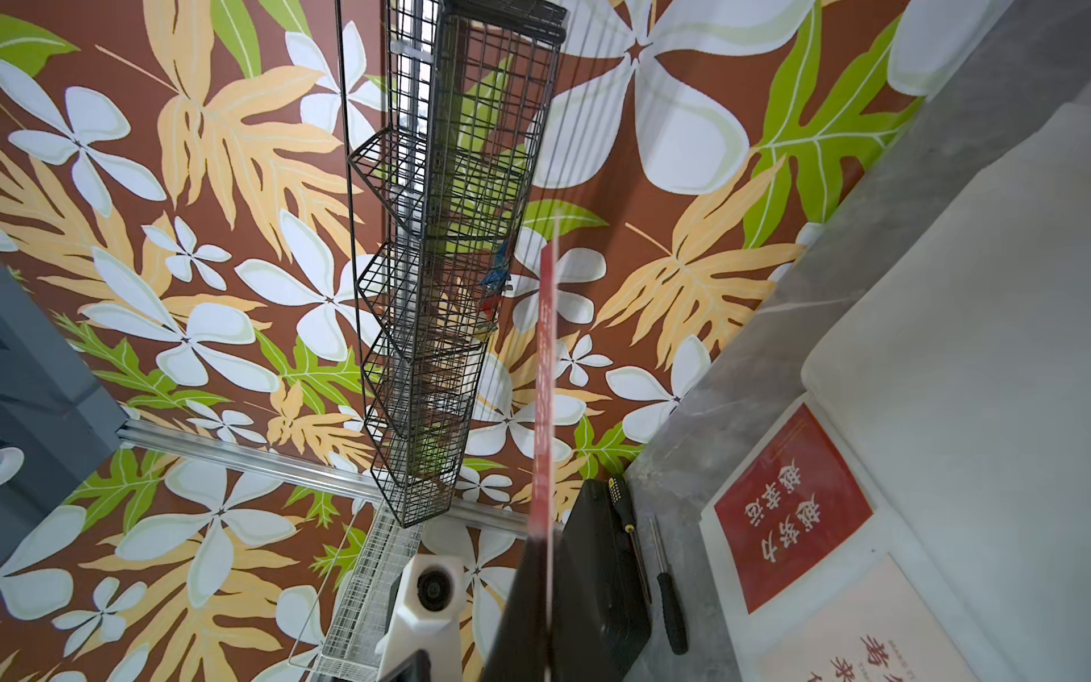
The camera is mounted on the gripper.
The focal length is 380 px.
required jaw opening for the inserted red card at (794, 507): 9.2 cm.
